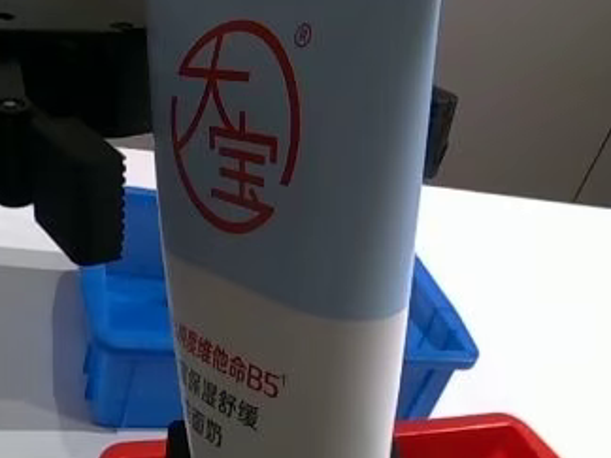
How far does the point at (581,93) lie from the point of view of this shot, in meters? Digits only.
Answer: 1.629
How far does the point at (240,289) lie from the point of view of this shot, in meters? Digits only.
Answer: 0.123
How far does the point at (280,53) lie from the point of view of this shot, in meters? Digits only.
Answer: 0.104
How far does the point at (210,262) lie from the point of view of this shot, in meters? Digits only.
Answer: 0.125
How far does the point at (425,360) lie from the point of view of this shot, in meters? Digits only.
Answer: 0.442
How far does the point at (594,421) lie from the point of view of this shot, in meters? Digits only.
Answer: 0.584
